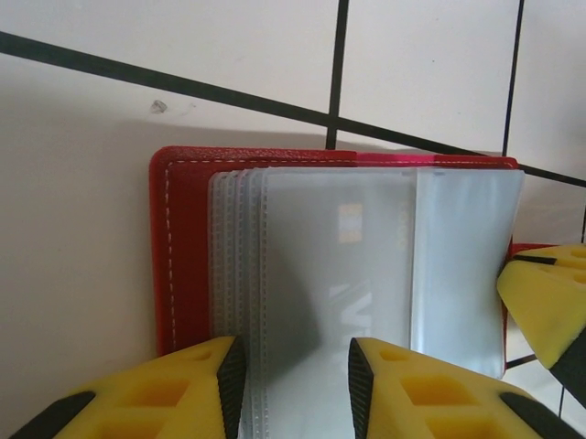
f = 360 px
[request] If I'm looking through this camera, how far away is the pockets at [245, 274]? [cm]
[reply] 8.9 cm.
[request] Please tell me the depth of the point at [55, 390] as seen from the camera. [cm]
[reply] 7.9 cm.
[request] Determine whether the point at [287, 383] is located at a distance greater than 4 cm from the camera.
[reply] Yes.
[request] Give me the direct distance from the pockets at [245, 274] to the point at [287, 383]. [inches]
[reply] 1.4 in.
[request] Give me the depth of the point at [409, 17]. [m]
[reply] 0.125 m.
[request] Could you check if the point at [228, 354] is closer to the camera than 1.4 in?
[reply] No.
